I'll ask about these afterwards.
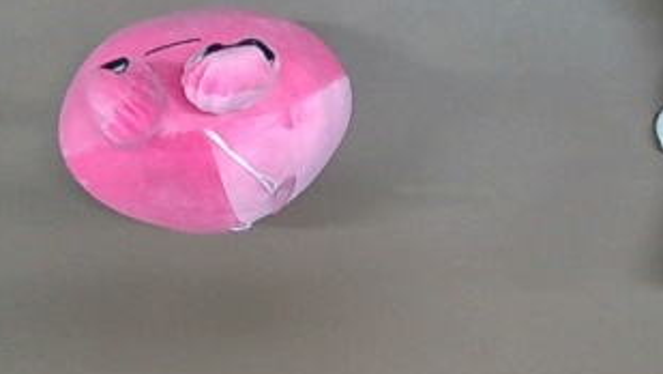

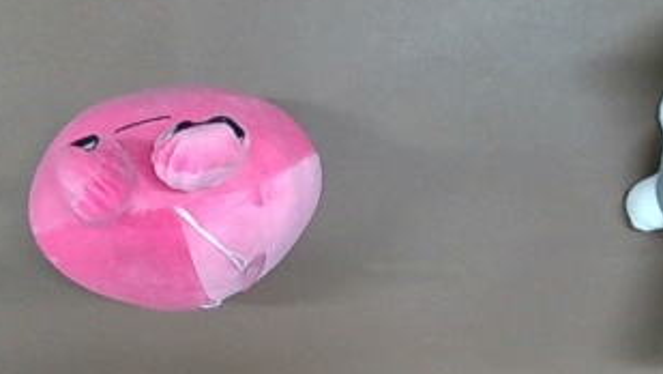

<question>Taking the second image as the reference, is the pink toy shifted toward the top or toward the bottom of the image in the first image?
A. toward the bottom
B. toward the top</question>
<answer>B. toward the top</answer>
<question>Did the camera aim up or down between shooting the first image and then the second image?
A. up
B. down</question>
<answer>A. up</answer>
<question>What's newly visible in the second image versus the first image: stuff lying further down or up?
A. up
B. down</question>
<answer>A. up</answer>
